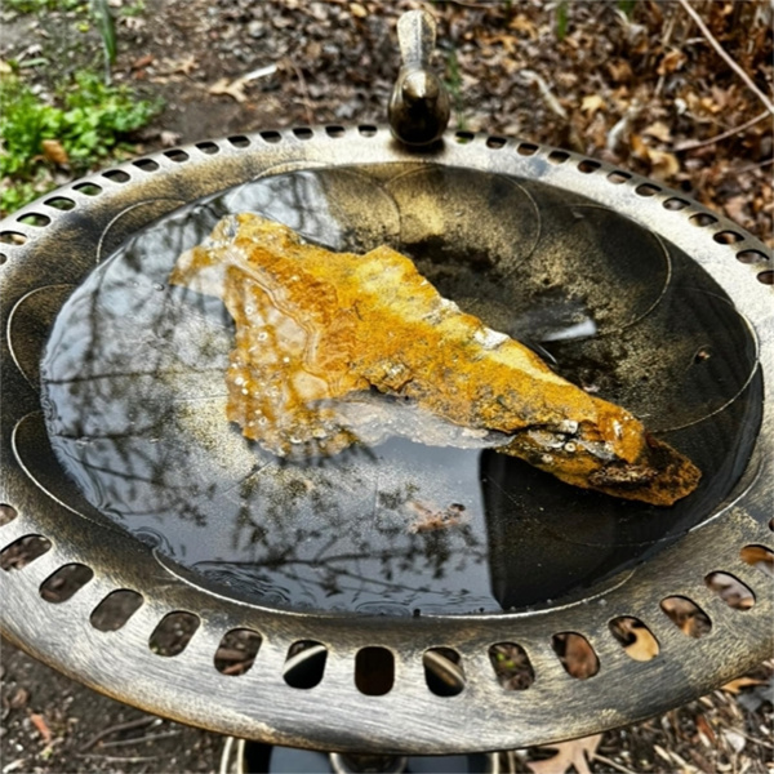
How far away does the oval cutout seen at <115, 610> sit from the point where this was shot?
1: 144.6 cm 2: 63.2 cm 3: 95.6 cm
2
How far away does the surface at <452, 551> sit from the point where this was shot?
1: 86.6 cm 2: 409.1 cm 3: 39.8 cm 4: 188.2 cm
3
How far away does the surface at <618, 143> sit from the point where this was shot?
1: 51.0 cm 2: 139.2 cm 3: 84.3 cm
3
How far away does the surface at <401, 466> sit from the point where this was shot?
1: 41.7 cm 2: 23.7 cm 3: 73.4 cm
1
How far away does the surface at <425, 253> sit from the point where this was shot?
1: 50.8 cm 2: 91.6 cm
1
